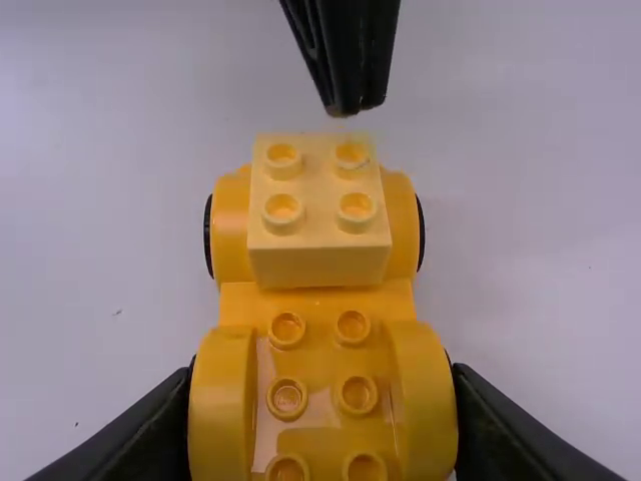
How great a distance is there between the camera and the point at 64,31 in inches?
7.58

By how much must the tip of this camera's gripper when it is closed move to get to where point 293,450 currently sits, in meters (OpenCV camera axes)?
(-0.007, 0.009, -0.012)

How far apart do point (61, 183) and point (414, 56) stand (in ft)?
0.54

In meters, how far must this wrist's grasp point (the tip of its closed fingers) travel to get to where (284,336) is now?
0.02

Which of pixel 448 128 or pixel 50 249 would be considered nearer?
pixel 50 249

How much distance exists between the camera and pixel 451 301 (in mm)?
125

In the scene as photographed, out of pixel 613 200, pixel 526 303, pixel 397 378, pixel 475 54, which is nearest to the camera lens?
pixel 397 378

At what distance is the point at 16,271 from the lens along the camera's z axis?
0.13 metres

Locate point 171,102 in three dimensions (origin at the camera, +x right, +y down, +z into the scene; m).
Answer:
(-0.065, -0.061, 0.168)

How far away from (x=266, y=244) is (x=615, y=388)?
0.357 ft

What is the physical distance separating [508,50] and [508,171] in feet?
0.27

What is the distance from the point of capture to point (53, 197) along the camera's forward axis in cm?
14.1

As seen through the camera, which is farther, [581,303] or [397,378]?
[581,303]

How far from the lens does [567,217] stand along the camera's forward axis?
5.63 inches

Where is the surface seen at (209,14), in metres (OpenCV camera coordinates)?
(-0.058, -0.120, 0.203)

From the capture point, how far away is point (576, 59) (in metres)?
0.19

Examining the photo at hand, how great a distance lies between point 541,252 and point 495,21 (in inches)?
5.61

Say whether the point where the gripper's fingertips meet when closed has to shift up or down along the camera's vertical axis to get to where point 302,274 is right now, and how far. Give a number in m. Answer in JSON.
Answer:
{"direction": "up", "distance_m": 0.028}

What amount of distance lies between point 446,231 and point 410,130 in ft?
0.17

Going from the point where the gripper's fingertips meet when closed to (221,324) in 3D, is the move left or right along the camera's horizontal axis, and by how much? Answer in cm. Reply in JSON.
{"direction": "left", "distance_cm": 2.6}

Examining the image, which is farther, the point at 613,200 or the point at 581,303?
the point at 613,200

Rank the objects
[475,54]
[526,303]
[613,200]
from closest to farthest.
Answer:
[526,303], [613,200], [475,54]

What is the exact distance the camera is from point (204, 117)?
164 millimetres

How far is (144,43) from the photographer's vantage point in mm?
189

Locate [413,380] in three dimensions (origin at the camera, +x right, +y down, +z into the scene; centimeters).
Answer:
(1.9, 2.8, 8.1)

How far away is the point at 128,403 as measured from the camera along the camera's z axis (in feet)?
0.35

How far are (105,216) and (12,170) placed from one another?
4.6 cm
